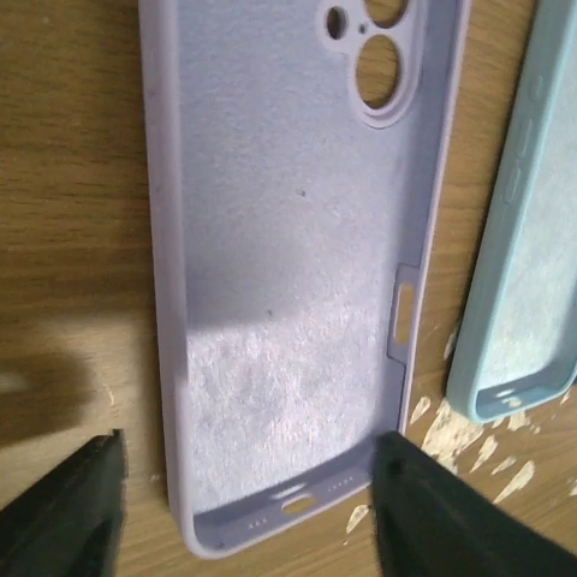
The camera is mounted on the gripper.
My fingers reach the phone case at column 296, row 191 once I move 1.2 centimetres to the right, 4.6 centimetres up and 3.8 centimetres forward.
